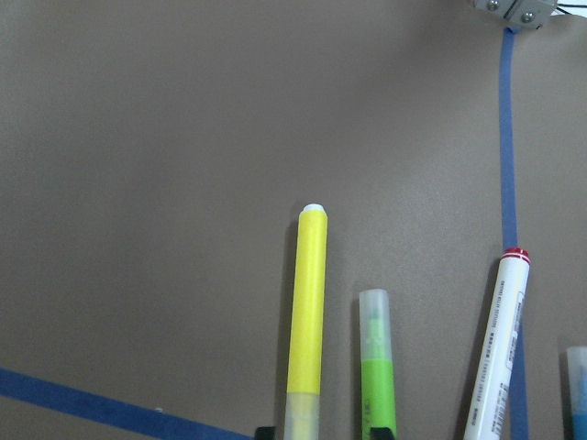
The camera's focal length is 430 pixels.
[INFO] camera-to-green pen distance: 20.2 cm
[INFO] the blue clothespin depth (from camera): can't see any blue clothespin
